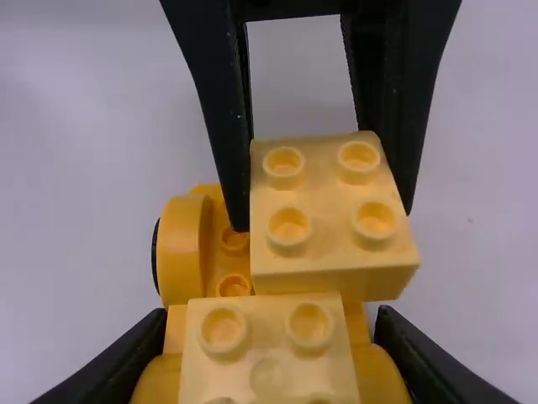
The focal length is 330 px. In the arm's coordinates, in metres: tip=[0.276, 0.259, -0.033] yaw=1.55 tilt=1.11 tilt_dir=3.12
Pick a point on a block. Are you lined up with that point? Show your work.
Block: pixel (329, 223)
Where the gripper would land if it went straight down: (272, 326)
Offset right in the picture ≈ 0.012 m
Offset up in the picture ≈ 0.009 m
Picture right, in the arm's axes = (cos(yaw), sin(yaw)) = (cos(1.55), sin(1.55)) = (0.021, 1.000)
Picture up, in the arm's axes = (-sin(yaw), cos(yaw)) = (-1.000, 0.021)
Move = offset right · picture right + offset up · picture up = 0.012 · (0.021, 1.000) + 0.009 · (-1.000, 0.021) = (-0.009, 0.012) m
Goal = tip + move = (0.276, 0.259) + (-0.009, 0.012) = (0.267, 0.271) m
Length of the move = √((-0.009)² + 0.012²) = 0.015 m
Lined up (within 0.02 m)? 0.015 < 0.02, so yes
